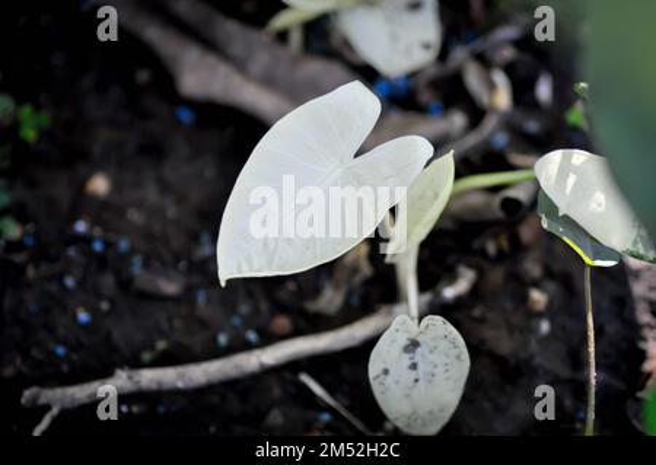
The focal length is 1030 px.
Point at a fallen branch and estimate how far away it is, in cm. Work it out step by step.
Position in the image: (223, 363)
Opposite edges: (25, 404), (424, 308)
Size in pixels = sqrt((424 - 25)^2 + (404 - 308)^2) = 410 px
Physical size: about 20.5 cm
Depth = focal length * physical size / size in pixels = 1030 * 20.5 / 410 = 51.5 cm
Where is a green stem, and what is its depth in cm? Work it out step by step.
Position in the image: (589, 356)
Opposite edges: (586, 264), (591, 435)
Size in pixels = sqrt((591 - 586)^2 + (435 - 264)^2) = 171 px
Physical size: about 7.7 cm
Depth = focal length * physical size / size in pixels = 1030 * 7.7 / 171 = 46.4 cm
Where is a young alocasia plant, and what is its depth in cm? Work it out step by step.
Position in the image: (413, 344)
Opposite edges: (416, 432), (424, 169)
Size in pixels = sqrt((424 - 416)^2 + (432 - 169)^2) = 263 px
Physical size: about 11.6 cm
Depth = focal length * physical size / size in pixels = 1030 * 11.6 / 263 = 45.4 cm
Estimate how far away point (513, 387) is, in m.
0.52
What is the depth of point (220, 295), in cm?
56.1
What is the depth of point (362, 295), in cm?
55.6
